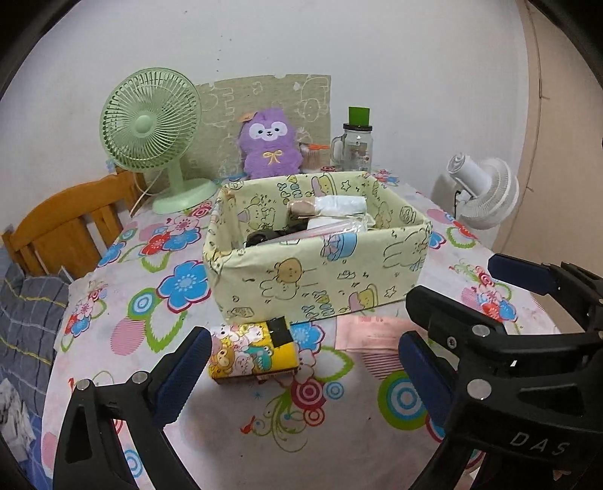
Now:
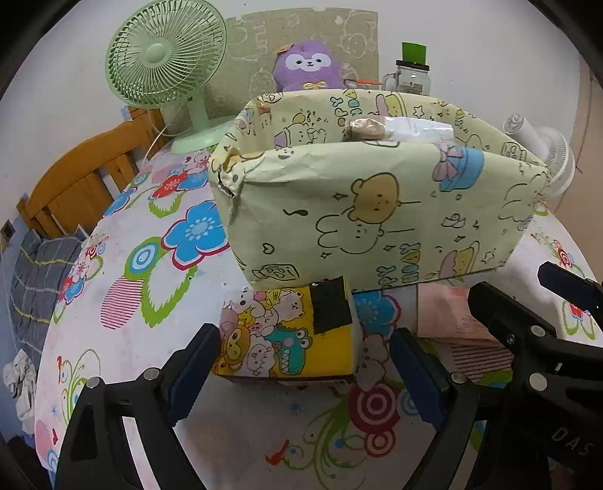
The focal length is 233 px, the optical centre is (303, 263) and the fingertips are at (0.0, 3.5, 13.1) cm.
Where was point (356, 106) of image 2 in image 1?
[297, 188]
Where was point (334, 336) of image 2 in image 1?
[285, 348]
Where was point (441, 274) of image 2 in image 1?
[352, 308]
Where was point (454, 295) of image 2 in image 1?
[363, 321]
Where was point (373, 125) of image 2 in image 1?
[306, 205]
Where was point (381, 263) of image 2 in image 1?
[303, 304]
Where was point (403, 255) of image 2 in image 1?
[316, 298]
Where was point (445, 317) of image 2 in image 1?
[355, 337]
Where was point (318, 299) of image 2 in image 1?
[272, 329]
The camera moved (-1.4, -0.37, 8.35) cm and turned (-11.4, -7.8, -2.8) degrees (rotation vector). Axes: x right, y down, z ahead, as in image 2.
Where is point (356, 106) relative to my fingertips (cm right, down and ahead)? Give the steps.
In image 1: (297, 188)
Lens distortion: too large to triangulate
Depth: about 17.3 cm
Right of the camera: about 4.8 cm
Down from the camera: about -14.4 cm
From the fingertips = (right, down, depth) - fingertips = (4.8, -14.4, 17.3) - (0.0, 3.5, 13.1) = (4.8, -17.9, 4.2) cm
Between the fingers? no
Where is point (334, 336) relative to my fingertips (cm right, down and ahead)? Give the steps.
In image 1: (285, 348)
Lens distortion: too large to triangulate
Depth: about 10.1 cm
Right of the camera = (x - centre x) * depth / focal length = (334 - 303) * 10.1 / 233 = 1.3 cm
Down from the camera = (y - centre y) * depth / focal length = (336 - 263) * 10.1 / 233 = 3.2 cm
From the fingertips = (right, down, depth) - fingertips = (1.3, 3.2, 10.1) - (0.0, 3.5, 13.1) = (1.3, -0.3, -3.0) cm
Between the fingers? maybe
